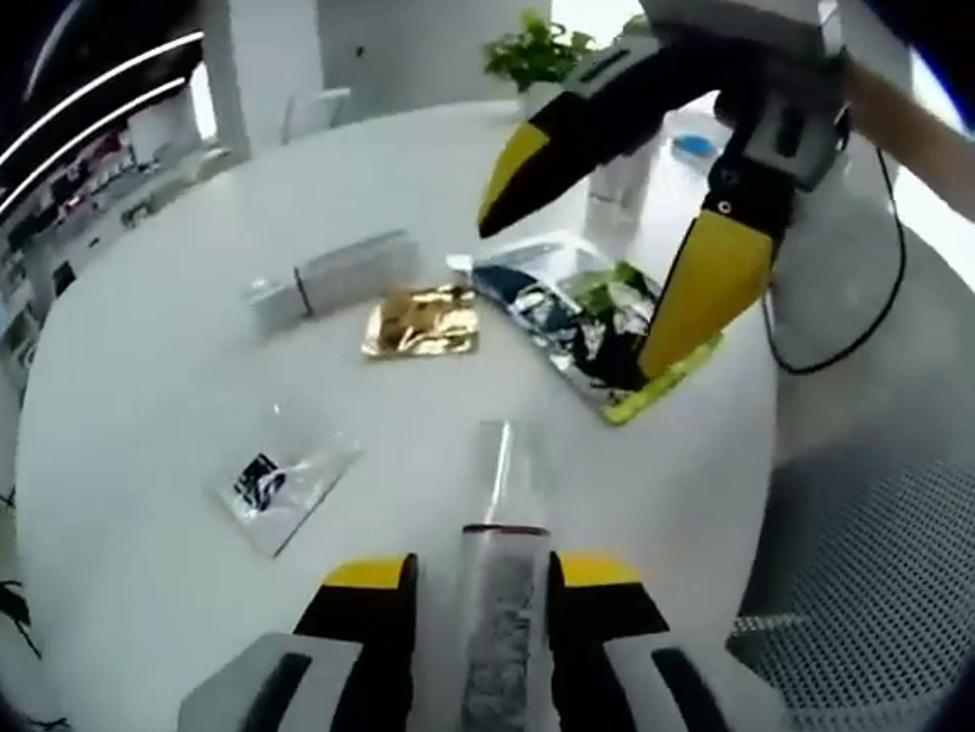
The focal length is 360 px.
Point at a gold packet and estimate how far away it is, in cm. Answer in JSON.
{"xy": [430, 321], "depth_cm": 20.1}
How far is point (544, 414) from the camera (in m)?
0.163
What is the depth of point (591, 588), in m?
0.077
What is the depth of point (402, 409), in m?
0.165
